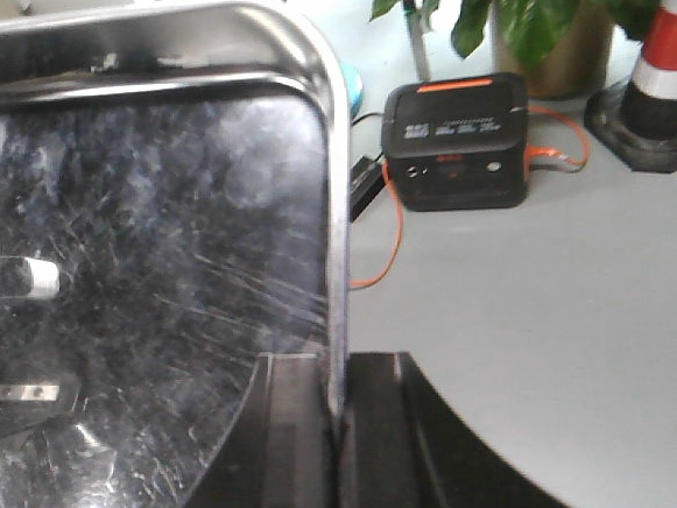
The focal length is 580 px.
### What distance is the spot at pixel <596, 442> from the camera at? Answer in m. A rough figure will do.
Around 1.14 metres.

### Report the depth value at the spot at pixel <393, 120>. Answer in m. A rough figure will do.
Around 1.41 metres.

### Work out how far the spot at pixel <621, 431> is from the camera's viewpoint. Answer in m. A rough figure will do.
Around 1.15 metres.

### distance from camera to the spot at pixel <421, 290>? Answer in m. A rough figure will do.
Around 1.22 metres.

### The spot at pixel <231, 468> and the spot at pixel <160, 298>: how much farther off is the second one? Answer in m. A rough figure will do.
Around 0.12 metres.

### Check: the spot at pixel <269, 11> nearer than 0.1 metres to camera?
No.

